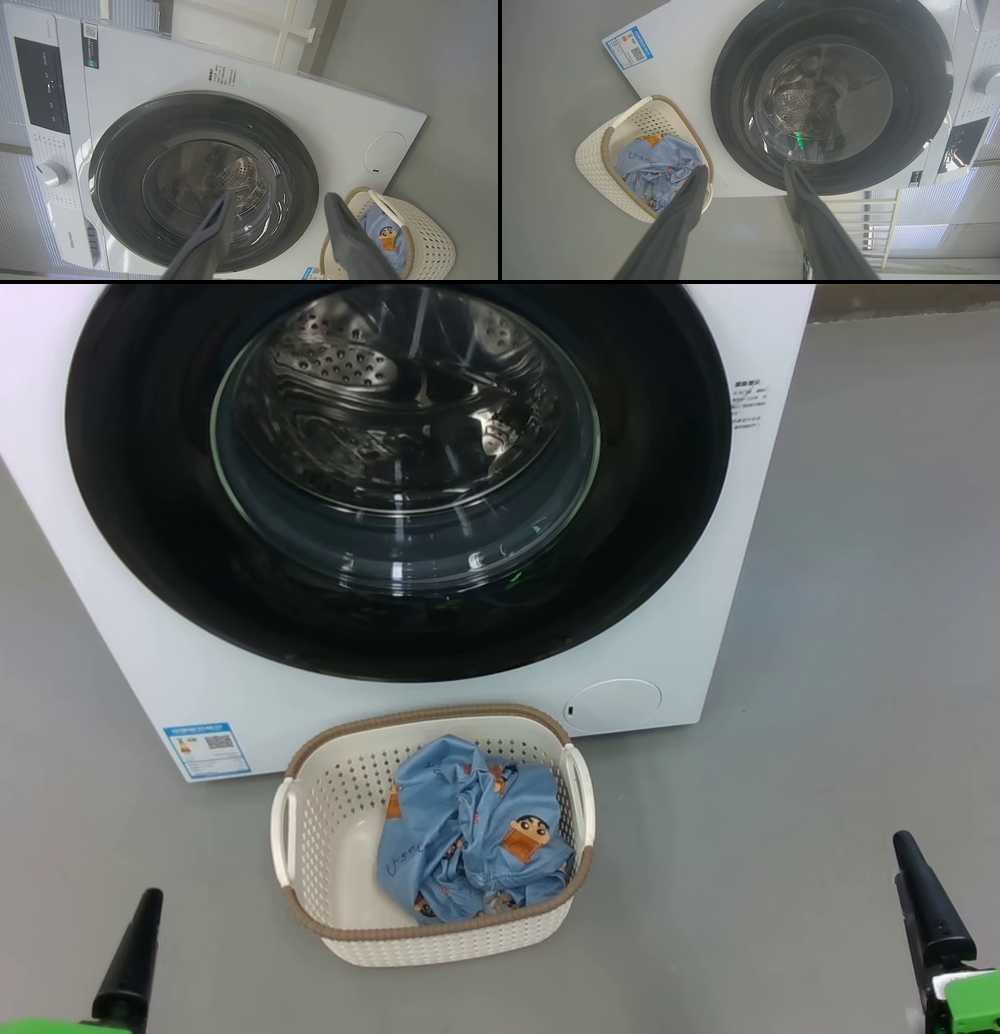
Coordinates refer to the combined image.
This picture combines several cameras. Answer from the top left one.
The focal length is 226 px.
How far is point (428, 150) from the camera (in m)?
0.485
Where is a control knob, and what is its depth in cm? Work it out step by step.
Position in the image: (51, 172)
Endpoints: (38, 179), (65, 168)
Size in pixels = sqrt((65 - 38)^2 + (179 - 168)^2) = 29 px
True size ≈ 5.4 cm
Distance = focal length * true size / size in pixels = 226 * 5.4 / 29 = 42.1 cm
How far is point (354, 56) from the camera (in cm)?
83.4
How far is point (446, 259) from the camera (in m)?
0.374
